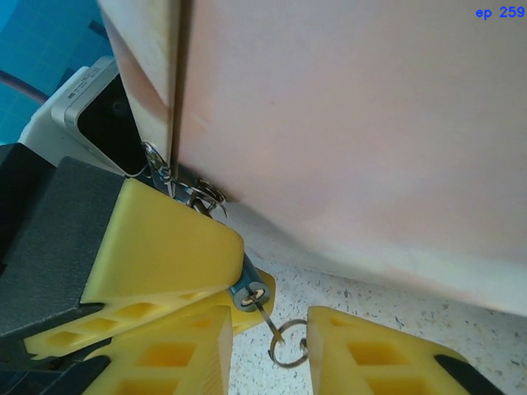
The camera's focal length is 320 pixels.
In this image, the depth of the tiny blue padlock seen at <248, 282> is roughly 0.09m.
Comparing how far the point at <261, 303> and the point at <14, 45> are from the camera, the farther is the point at <14, 45>.
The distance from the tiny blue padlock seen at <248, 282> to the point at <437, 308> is 0.11m.
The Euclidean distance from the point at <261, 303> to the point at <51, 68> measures 0.72m.
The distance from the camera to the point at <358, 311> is 0.18m.
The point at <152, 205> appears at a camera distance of 0.09m.
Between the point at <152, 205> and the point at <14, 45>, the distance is 0.72m.
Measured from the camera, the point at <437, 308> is 0.15m away.
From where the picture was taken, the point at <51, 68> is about 0.62m away.
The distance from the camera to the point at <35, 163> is 0.11m.
